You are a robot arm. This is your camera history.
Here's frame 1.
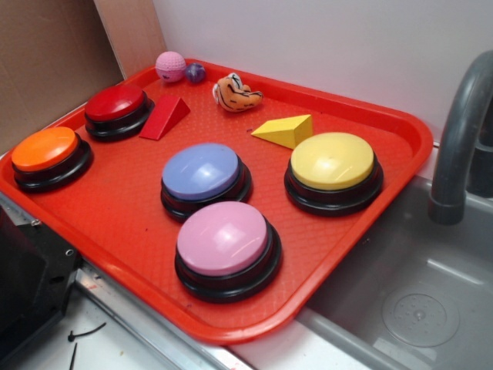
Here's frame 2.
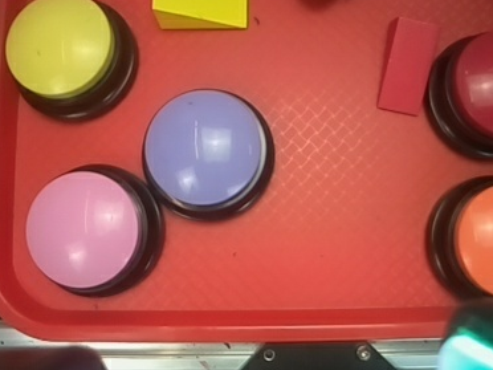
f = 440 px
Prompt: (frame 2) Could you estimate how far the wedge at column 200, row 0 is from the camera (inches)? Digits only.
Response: 11.7

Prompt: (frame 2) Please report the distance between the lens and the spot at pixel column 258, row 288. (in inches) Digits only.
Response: 11.2

